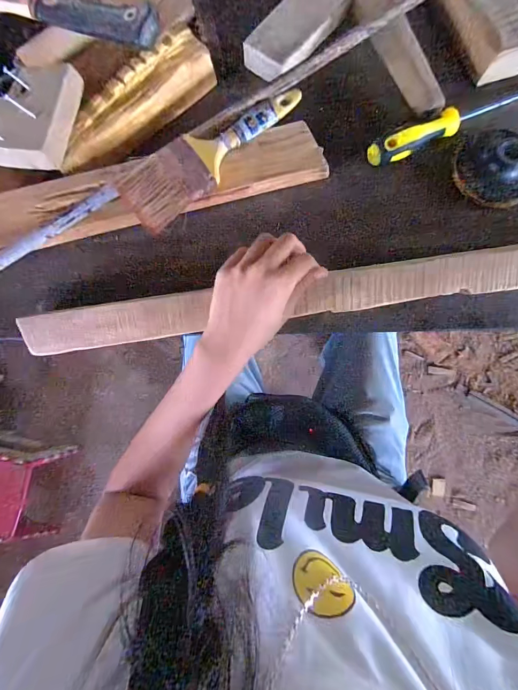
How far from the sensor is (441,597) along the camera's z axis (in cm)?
20.7

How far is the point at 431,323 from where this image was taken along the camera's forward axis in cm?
56.4

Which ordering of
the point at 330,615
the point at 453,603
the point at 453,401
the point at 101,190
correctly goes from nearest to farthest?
the point at 330,615, the point at 453,603, the point at 101,190, the point at 453,401

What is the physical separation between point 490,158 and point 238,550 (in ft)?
1.481

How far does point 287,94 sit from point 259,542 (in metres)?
0.424

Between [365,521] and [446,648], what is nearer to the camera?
[446,648]

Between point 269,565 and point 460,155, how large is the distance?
44.0 cm

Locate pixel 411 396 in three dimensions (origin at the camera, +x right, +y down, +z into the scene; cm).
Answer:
(48.6, 16.4, 106.6)

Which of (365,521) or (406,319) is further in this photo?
(406,319)

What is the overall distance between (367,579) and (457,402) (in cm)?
102.6

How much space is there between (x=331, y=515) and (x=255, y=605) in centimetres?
8.5

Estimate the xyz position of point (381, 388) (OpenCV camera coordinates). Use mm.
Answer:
(210, 75, 575)

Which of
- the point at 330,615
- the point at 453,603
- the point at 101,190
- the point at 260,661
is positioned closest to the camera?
the point at 260,661

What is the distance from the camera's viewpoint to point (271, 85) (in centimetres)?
37.4

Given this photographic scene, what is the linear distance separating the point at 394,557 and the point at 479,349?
1056mm

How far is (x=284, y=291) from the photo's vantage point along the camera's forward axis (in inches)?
11.40

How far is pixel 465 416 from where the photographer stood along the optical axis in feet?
3.461

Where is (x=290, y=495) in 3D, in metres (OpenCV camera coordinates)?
(0.024, 0.114, 0.254)

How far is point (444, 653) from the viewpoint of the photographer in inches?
7.07

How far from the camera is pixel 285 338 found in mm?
1077

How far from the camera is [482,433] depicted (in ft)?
3.397

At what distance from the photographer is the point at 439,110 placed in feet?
1.216

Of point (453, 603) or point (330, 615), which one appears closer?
point (330, 615)
